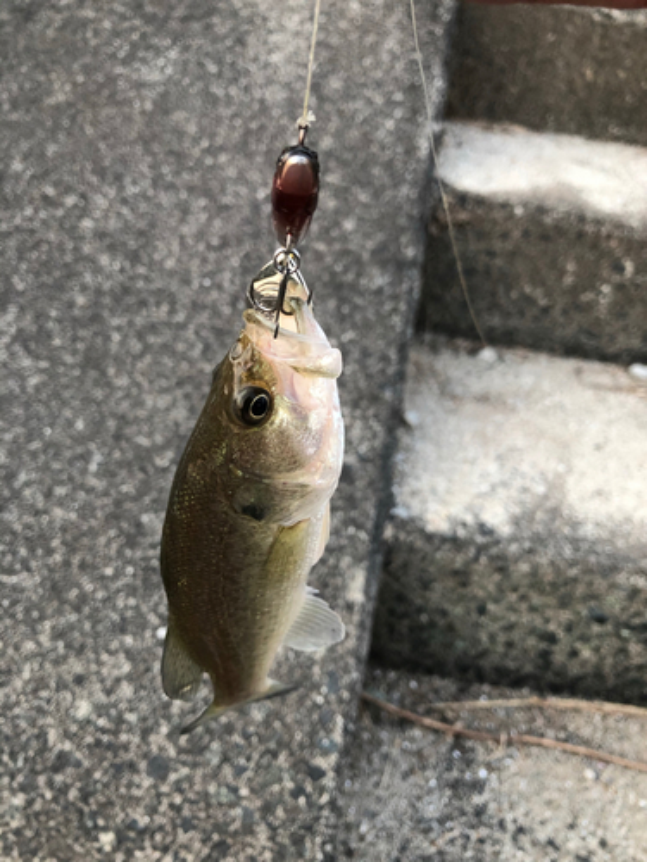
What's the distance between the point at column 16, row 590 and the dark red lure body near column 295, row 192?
23 cm.
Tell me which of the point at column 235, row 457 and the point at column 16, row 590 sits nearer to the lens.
The point at column 235, row 457.
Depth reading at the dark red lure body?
32 cm.
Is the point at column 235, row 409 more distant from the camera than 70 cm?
No.
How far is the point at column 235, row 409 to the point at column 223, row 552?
4 cm.
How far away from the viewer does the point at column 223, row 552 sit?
34 cm.
